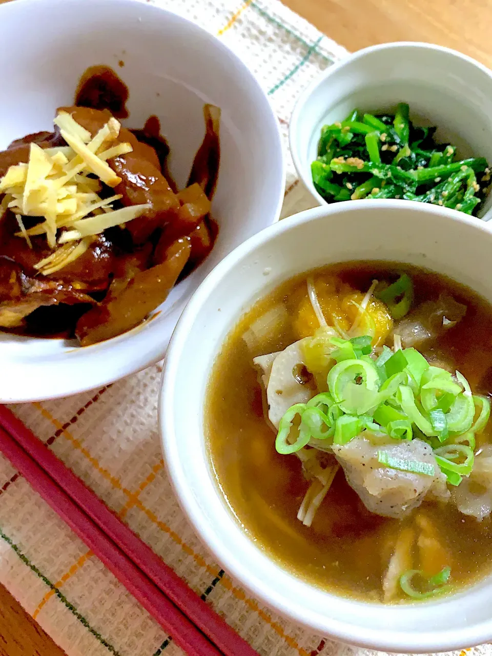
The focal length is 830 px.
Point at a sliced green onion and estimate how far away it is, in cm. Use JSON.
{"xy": [405, 464], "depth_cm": 30.0}
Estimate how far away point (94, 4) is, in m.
0.391
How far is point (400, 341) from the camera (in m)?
0.329
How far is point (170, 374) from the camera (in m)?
0.294
